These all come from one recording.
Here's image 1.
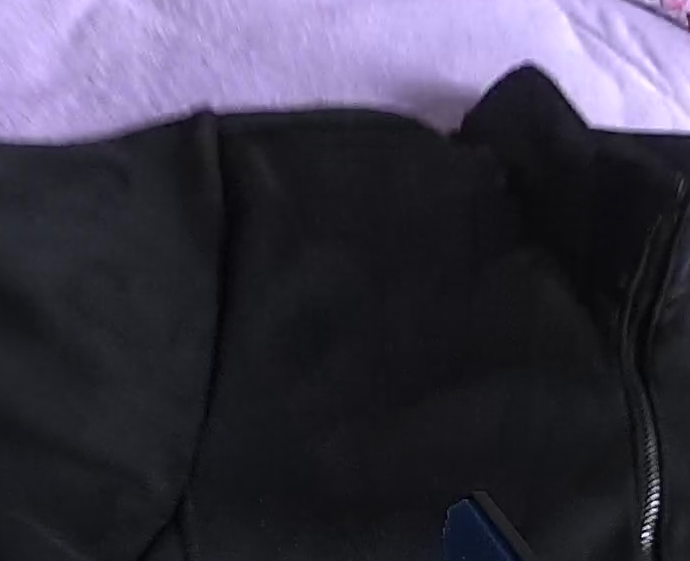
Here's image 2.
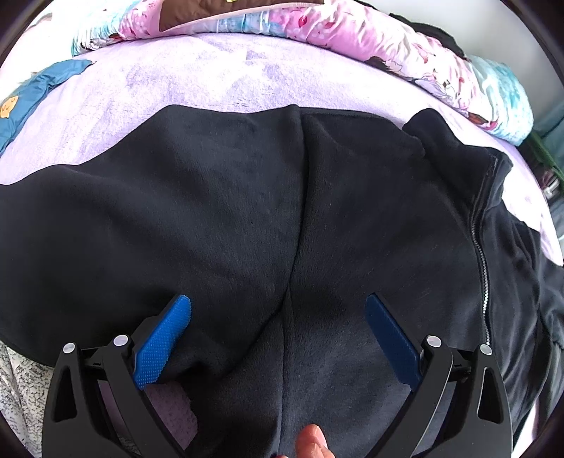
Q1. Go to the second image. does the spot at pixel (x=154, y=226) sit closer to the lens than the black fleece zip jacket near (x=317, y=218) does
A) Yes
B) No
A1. A

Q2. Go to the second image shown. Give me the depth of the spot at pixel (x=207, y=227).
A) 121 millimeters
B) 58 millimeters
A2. A

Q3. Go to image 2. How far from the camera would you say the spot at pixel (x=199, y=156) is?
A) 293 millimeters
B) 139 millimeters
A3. B

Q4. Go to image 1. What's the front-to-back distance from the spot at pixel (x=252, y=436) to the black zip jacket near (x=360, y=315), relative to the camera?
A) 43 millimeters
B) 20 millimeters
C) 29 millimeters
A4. A

